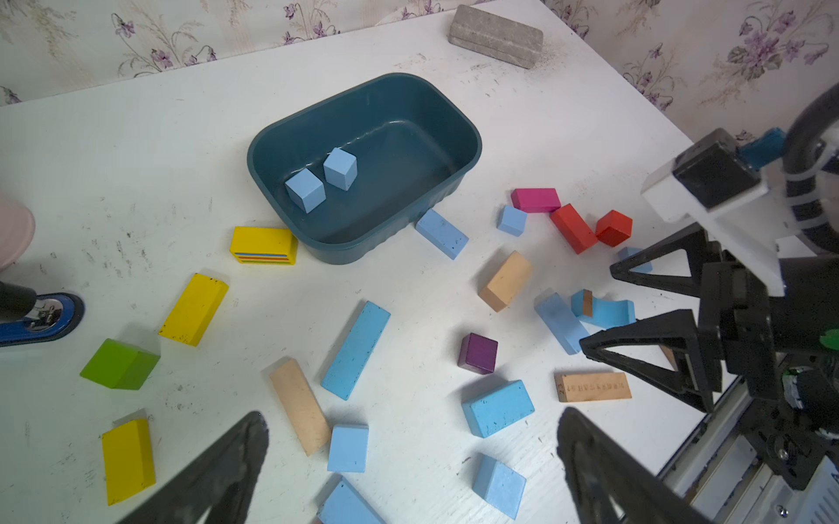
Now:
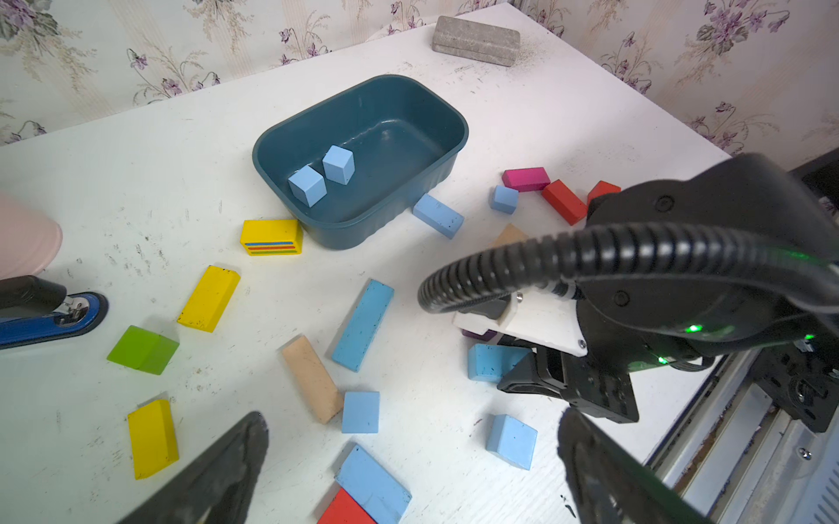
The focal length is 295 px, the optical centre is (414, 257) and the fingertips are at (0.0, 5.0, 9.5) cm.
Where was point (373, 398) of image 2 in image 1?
[362, 431]
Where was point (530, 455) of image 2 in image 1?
[516, 505]
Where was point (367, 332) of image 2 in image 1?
[360, 359]
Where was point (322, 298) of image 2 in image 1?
[314, 317]
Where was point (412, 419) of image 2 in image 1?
[399, 453]
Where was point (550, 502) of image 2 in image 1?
out of view
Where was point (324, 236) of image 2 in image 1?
[319, 251]
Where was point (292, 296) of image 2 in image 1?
[283, 312]
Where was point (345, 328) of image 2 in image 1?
[337, 352]
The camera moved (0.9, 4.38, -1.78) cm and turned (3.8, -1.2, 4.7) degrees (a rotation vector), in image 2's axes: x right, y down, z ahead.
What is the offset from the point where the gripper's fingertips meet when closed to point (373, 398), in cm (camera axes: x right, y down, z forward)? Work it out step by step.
In image 1: (362, 431)
Lens distortion: small
With the camera's turn undone = (362, 431) rotated by (-3.8, 1.2, -4.7) degrees = (382, 462)
Parallax in y = 462 − 398 = 64 px
Pixels from centre = 462 − 257 = 205 px
Depth = (focal length × move down − pixels from centre × move ahead) / parallax = (295 × 4.38 − 205 × (-1.78)) / 64 = (1292.1 − (-364.9)) / 64 = 1657 / 64 = 25.9 cm
Right of the camera ≈ -3.6 cm
Down from the camera ≈ 11.6 cm
Offset = (right, down, depth) − fingertips = (-3.6, 11.6, 25.9) − (0.0, 5.0, 9.5) = (-3.6, 6.6, 16.4) cm
Between the fingers? no
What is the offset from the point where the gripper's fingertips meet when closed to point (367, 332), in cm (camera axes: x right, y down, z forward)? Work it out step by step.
In image 1: (360, 359)
Lens distortion: small
With the camera's turn undone = (360, 359) rotated by (-3.8, 1.2, -4.7) degrees = (375, 385)
Parallax in y = 385 − 332 = 53 px
Pixels from centre = 385 − 257 = 128 px
Depth = (focal length × move down − pixels from centre × move ahead) / parallax = (295 × 4.38 − 128 × (-1.78)) / 53 = (1292.1 − (-227.84)) / 53 = 1519.94 / 53 = 28.7 cm
Right of the camera ≈ -4.6 cm
Down from the camera ≈ 6.8 cm
Offset = (right, down, depth) − fingertips = (-4.6, 6.8, 28.7) − (0.0, 5.0, 9.5) = (-4.6, 1.8, 19.2) cm
Between the fingers? no
